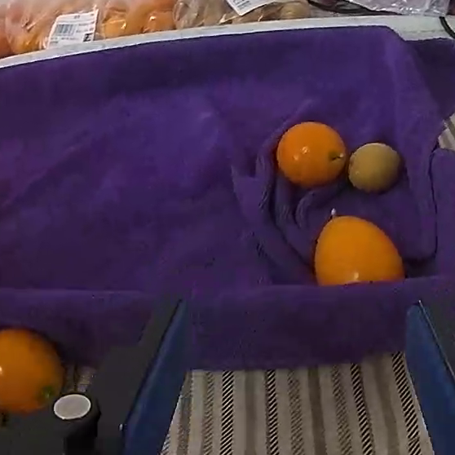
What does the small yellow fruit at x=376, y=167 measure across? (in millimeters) 24 millimeters
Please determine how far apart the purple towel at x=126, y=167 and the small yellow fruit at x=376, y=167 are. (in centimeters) 13.5 centimeters
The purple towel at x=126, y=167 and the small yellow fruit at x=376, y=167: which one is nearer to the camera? the small yellow fruit
